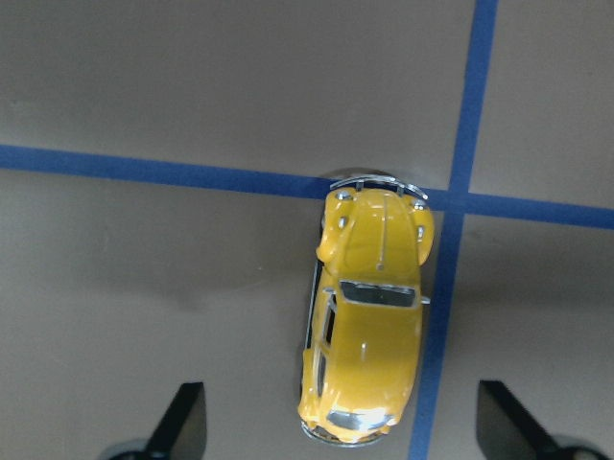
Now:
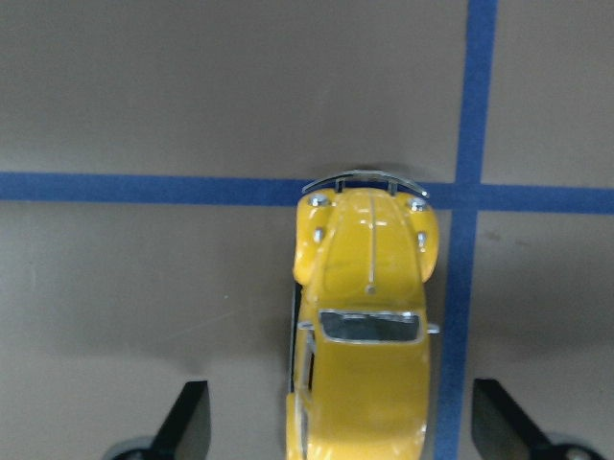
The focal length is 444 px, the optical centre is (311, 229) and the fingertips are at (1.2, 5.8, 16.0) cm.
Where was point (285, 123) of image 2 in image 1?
[319, 132]
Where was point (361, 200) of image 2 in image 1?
[376, 198]
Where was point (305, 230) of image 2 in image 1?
[332, 218]
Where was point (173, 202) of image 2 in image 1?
[224, 189]
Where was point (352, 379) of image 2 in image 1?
[363, 332]
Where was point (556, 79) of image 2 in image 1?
[533, 114]
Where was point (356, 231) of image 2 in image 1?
[371, 221]
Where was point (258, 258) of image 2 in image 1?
[288, 239]
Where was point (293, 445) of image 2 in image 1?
[308, 388]
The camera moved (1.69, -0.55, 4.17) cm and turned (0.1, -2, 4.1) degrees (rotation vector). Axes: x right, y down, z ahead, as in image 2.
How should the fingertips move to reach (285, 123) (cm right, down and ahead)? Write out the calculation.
Match in image 1: (319, 132)
Lens distortion: small
With the camera's turn undone = (319, 132) rotated by (-0.1, 2, -4.1) degrees = (328, 132)
Parallax in x = 328 - 285 = 43 px
Pixels from centre = 328 - 311 = 17 px
Depth = (focal length * move right - pixels from centre * move ahead) / parallax = (444 * 1.69 - 17 * 4.17) / 43 = (750.36 - 70.89) / 43 = 679.47 / 43 = 15.8 cm
Right of the camera = (x - centre x) * depth / focal length = (285 - 311) * 15.8 / 444 = -0.9 cm
Down from the camera = (y - centre y) * depth / focal length = (123 - 229) * 15.8 / 444 = -3.8 cm
Offset = (right, down, depth) - fingertips = (-0.9, -3.8, 15.8) - (1.2, 5.8, 16.0) = (-2.1, -9.6, -0.2) cm
Is that point where the fingertips would close? no
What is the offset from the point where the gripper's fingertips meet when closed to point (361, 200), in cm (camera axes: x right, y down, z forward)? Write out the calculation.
Match in image 1: (376, 198)
Lens distortion: small
With the camera's turn undone = (376, 198) rotated by (-0.1, 2, -4.1) degrees = (390, 193)
Parallax in x = 390 - 361 = 29 px
Pixels from centre = 390 - 311 = 79 px
Depth = (focal length * move right - pixels from centre * move ahead) / parallax = (444 * 1.69 - 79 * 4.17) / 29 = (750.36 - 329.43) / 29 = 420.93 / 29 = 14.5 cm
Right of the camera = (x - centre x) * depth / focal length = (361 - 311) * 14.5 / 444 = 1.6 cm
Down from the camera = (y - centre y) * depth / focal length = (200 - 229) * 14.5 / 444 = -0.9 cm
Offset = (right, down, depth) - fingertips = (1.6, -0.9, 14.5) - (1.2, 5.8, 16.0) = (0.4, -6.7, -1.5) cm
Is that point where the fingertips would close? no
